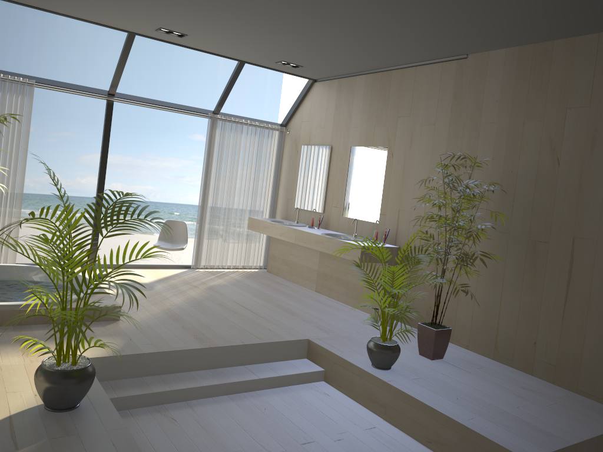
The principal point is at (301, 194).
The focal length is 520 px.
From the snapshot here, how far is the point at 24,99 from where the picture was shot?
223 inches

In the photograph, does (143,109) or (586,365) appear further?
(143,109)

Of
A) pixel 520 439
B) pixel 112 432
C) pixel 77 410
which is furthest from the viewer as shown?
pixel 520 439

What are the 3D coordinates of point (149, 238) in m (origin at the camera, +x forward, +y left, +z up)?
(16.73, 4.89, -1.39)

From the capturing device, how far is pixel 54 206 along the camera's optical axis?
1547 centimetres

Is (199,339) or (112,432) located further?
(199,339)

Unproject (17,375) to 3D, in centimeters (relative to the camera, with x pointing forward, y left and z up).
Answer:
(308, 168, -107)

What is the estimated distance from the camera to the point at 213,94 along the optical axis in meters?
17.1

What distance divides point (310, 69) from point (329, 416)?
167 inches

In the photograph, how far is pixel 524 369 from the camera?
429 cm

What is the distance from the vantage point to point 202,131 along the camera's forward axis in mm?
17074

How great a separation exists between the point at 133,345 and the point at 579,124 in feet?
12.5

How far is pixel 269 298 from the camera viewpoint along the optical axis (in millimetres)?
5847

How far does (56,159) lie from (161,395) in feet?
44.9

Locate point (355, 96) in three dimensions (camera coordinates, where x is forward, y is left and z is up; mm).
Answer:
(6389, -668, 1201)

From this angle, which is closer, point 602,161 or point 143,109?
point 602,161

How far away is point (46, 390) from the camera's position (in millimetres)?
2642

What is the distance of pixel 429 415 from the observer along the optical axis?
3.36m

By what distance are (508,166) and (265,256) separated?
13.1 ft

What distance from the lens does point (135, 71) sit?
1622cm

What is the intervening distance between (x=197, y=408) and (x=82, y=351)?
0.89 meters

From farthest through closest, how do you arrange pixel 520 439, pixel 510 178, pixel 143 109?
pixel 143 109 > pixel 510 178 > pixel 520 439

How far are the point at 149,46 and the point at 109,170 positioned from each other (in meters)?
4.09
